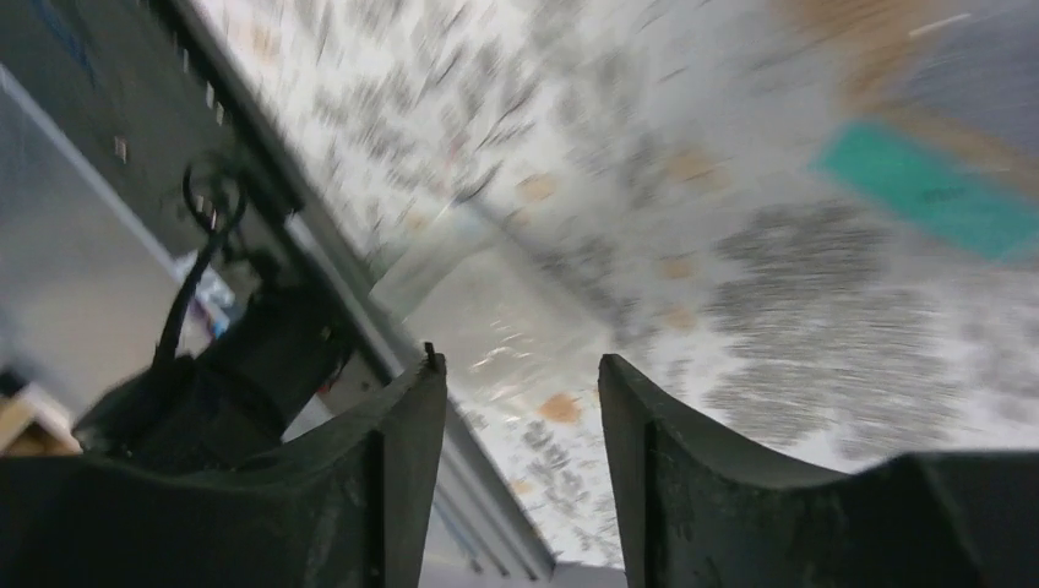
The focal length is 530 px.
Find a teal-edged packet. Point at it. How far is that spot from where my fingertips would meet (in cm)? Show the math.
Where the fingertips would meet: pixel (521, 365), depth ~ 14.9 cm
Teal-edged packet: pixel (899, 172), depth ~ 17.8 cm
Forward = object depth - fingertip depth = 17.8 - 14.9 = 2.9 cm
Right of the fingertips ~ 12.8 cm
Down from the fingertips ~ -6.2 cm
Total distance = sqrt(forward**2 + right**2 + down**2) = sqrt(2.9**2 + 12.8**2 + (-6.2)**2) = 14.5 cm
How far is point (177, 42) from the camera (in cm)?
23.6
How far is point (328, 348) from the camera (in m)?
0.31
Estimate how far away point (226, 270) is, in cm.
32.3
